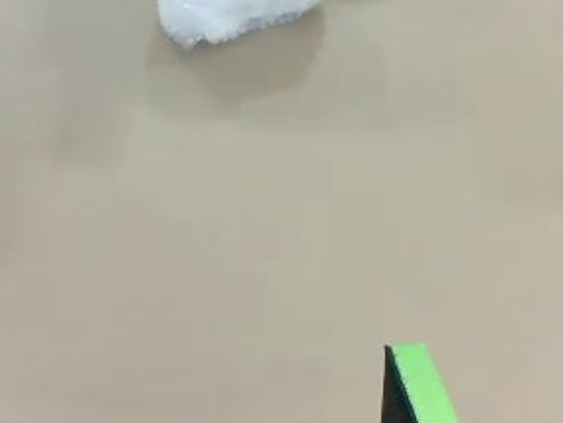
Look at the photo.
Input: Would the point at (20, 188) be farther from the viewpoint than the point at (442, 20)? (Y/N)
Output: N.
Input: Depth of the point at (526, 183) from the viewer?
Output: 0.588 metres.
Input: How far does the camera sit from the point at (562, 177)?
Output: 0.595 metres.
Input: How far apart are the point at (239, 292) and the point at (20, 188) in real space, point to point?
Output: 0.201 metres.
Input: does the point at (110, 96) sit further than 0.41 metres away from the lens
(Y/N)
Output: Y.
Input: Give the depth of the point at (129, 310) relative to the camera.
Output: 0.521 metres.
